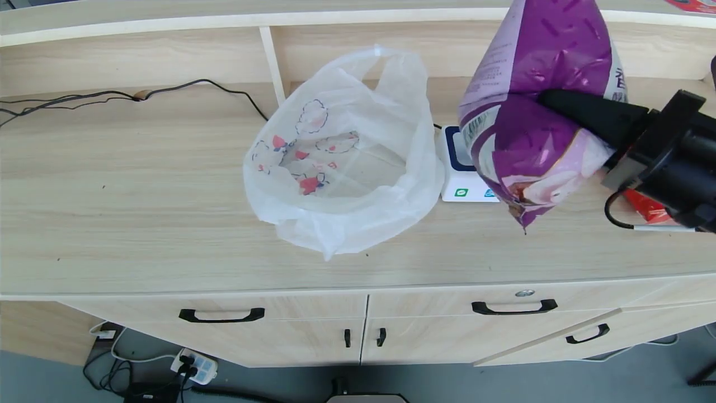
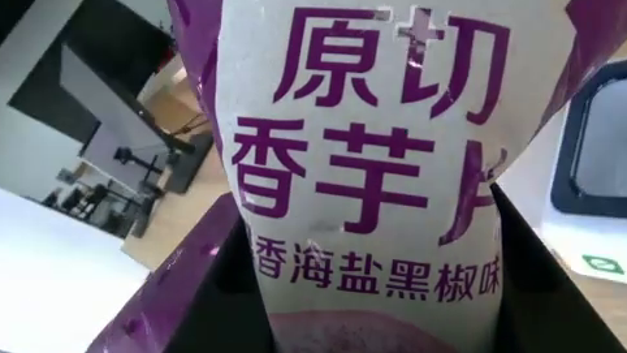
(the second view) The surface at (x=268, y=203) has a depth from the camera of 2.7 in.
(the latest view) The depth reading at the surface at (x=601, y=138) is 8.4 in.
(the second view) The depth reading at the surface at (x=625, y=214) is 7.5 in.
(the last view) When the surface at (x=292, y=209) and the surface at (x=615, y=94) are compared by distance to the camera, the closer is the surface at (x=292, y=209).
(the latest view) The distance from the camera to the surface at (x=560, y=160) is 8.8 in.
